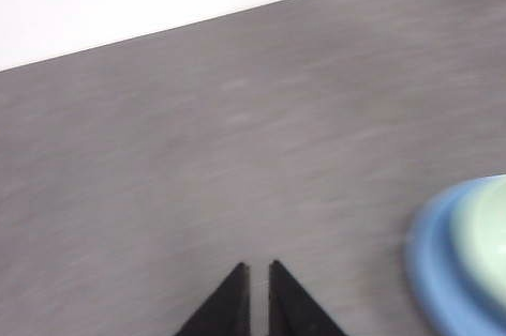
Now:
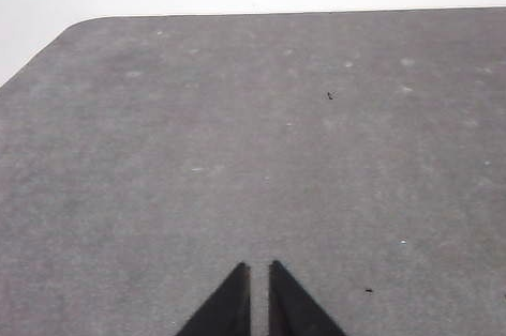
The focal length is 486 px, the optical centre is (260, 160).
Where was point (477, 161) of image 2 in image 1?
[305, 184]
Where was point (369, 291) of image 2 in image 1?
out of view
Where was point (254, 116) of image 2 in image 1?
[116, 185]
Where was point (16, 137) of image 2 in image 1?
out of view
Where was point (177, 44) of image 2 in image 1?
[20, 111]
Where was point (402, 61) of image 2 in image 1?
[234, 84]
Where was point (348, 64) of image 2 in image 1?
[189, 99]
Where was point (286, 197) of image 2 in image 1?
[162, 269]
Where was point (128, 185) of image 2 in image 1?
[18, 301]
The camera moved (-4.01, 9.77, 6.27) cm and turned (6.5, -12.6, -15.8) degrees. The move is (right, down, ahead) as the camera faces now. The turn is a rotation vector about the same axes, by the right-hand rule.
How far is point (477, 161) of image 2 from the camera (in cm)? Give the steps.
In image 1: (305, 184)
Lens distortion: small
Corrected for the turn = (305, 184) rotated by (-6.5, 12.6, 15.8) degrees = (400, 269)
Disparity in y = 269 - 161 = 108 px
Pixels from centre = 269 - 160 = 109 px
Depth = (focal length * move down - pixels from centre * move ahead) / disparity = (486 * 9.77 - 109 * 6.27) / 108 = (4748.22 - 683.43) / 108 = 4064.79 / 108 = 37.6 cm
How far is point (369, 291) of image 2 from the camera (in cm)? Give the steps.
In image 1: out of view, so can't triangulate
Depth ~ 26.9 cm
